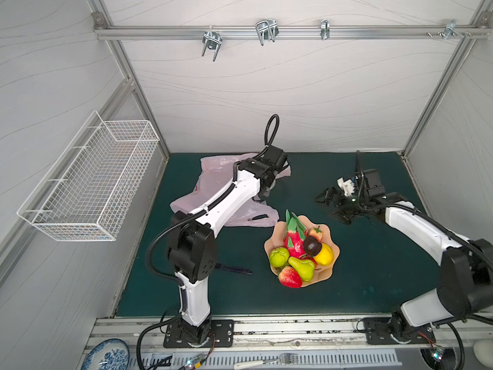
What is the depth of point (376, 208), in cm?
65.4
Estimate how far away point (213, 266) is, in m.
0.534
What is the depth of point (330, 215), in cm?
88.4
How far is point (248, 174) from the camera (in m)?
0.610
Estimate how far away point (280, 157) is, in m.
0.716
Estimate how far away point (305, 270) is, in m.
0.802
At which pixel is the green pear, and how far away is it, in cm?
(305, 268), 80.4 cm
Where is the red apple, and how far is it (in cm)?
(288, 275), 77.0 cm
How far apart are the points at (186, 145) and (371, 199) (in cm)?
90.7
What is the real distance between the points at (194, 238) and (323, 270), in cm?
51.3
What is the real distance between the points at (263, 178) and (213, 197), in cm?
14.1
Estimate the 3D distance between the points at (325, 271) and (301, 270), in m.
0.092
